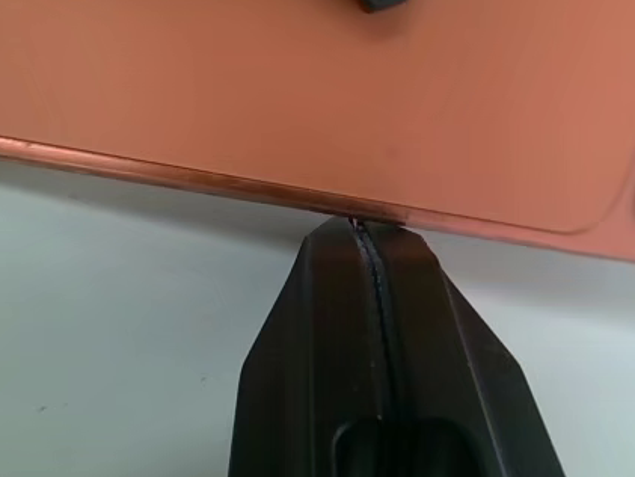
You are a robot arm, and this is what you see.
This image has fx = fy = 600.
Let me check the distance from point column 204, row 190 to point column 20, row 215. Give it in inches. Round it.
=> 1 in
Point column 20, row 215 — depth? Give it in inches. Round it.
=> 3 in
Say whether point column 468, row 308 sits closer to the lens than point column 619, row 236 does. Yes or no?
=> yes
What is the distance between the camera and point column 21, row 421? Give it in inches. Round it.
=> 3 in
